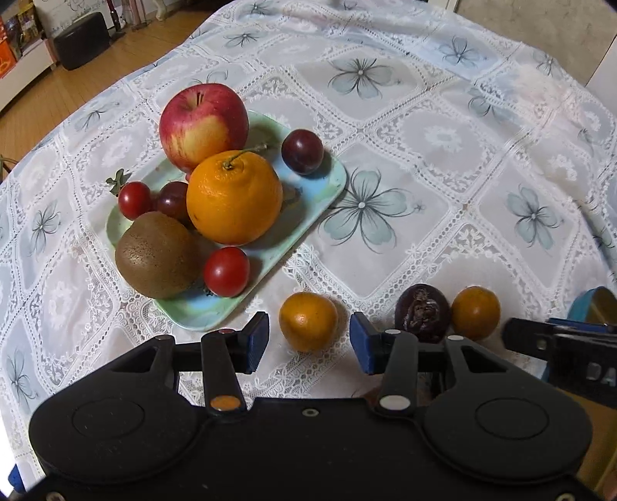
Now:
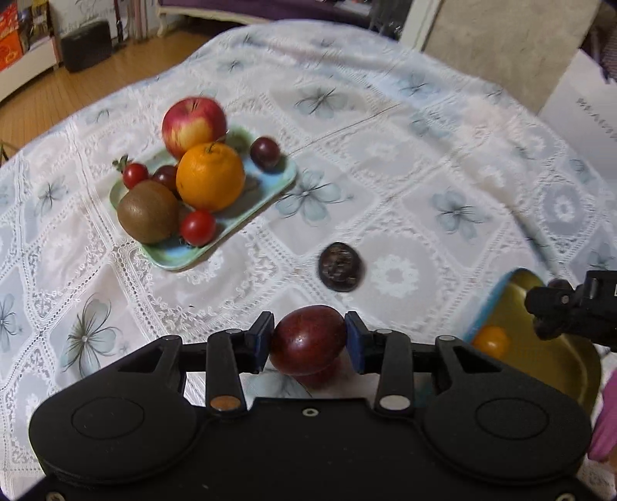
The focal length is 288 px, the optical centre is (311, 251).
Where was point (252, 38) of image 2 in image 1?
[261, 7]
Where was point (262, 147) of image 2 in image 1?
[299, 144]
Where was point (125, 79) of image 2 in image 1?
[128, 68]
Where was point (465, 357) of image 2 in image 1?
on the gripper
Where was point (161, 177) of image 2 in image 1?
[167, 202]
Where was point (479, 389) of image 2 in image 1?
on the gripper
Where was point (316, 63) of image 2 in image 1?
[340, 28]
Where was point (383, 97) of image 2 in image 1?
[433, 68]
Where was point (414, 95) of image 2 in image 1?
[461, 63]
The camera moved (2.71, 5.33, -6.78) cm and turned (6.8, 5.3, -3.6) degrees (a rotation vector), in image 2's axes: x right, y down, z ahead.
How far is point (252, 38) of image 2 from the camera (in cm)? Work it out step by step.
In image 1: (261, 7)
Lens distortion: too large to triangulate
Depth ≈ 52.9 cm
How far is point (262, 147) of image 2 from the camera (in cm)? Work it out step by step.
In image 1: (299, 144)
Lens distortion: too large to triangulate
Depth ≈ 29.5 cm
